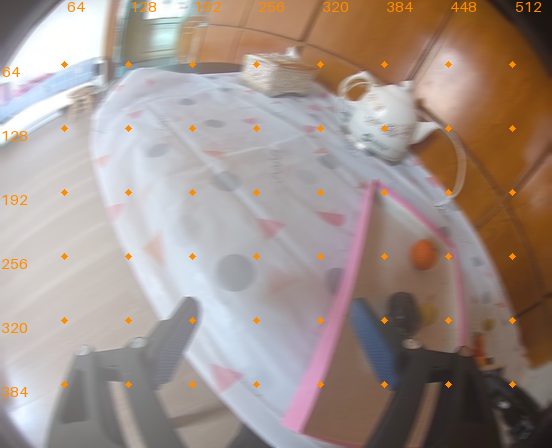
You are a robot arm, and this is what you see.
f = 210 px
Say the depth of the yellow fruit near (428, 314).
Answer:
17.3cm.
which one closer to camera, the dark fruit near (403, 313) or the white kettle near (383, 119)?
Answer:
The dark fruit.
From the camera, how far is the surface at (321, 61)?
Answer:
49.0cm.
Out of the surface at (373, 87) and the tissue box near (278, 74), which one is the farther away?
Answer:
The tissue box near (278, 74).
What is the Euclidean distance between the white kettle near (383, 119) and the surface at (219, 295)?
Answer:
42.4cm.
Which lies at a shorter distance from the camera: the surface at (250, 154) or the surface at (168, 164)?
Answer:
The surface at (168, 164).
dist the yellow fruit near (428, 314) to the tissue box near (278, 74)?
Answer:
53.4cm.
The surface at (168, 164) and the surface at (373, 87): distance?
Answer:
43.3cm.
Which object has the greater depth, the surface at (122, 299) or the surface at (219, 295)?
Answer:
The surface at (122, 299).
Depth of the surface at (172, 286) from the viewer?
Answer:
16.2cm.
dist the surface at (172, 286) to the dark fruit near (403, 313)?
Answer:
20.0cm.
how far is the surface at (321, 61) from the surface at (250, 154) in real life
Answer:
54.8cm.
